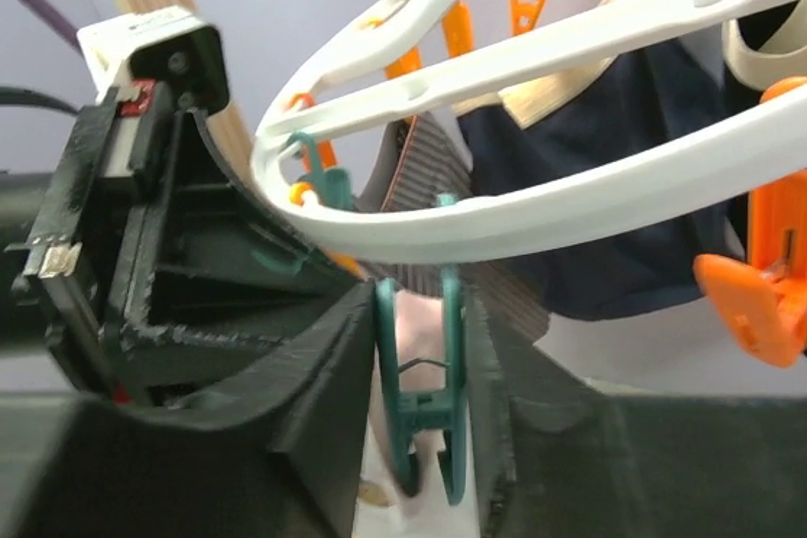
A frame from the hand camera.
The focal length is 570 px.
estimated depth of the teal clip at (423,411): 0.14 m
